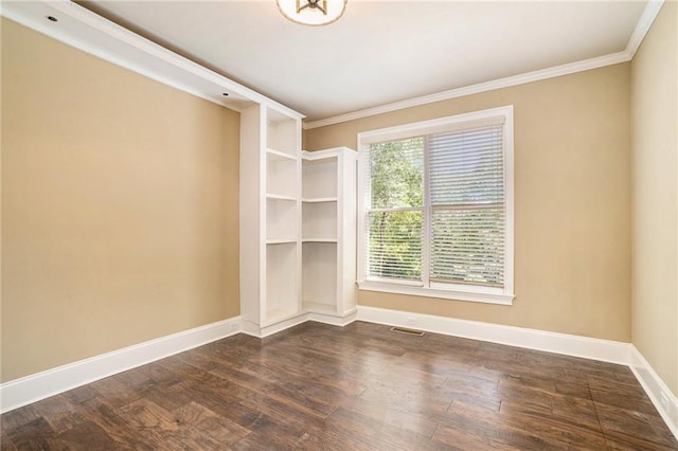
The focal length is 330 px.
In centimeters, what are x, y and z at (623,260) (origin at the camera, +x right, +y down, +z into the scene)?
(256, 32, 295)

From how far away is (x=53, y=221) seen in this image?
2.44 meters

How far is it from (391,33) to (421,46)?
0.34 metres

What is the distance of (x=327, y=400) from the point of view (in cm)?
234

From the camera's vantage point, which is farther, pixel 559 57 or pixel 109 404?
pixel 559 57

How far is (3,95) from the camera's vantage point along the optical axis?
2.21m

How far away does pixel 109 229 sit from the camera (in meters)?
2.77

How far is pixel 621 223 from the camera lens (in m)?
2.96

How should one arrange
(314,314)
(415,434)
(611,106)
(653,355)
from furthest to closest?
1. (314,314)
2. (611,106)
3. (653,355)
4. (415,434)

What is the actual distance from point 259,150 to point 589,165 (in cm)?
336

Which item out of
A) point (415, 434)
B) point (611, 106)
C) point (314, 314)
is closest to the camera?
point (415, 434)

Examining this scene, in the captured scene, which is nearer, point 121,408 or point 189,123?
point 121,408

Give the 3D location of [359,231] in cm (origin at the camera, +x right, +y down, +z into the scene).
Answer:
(28, 8, 447)

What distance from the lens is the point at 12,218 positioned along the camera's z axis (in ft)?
7.37

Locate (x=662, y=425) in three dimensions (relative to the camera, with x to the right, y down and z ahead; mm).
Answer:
(2003, 1236, 2029)

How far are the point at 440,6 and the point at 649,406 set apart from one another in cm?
313

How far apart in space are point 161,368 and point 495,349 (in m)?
3.18

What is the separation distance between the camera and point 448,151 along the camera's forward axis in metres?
3.88

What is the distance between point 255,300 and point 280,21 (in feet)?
9.12

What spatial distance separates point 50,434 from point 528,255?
4.06m

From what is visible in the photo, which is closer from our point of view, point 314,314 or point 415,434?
point 415,434

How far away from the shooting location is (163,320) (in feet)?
10.4

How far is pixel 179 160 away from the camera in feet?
10.9
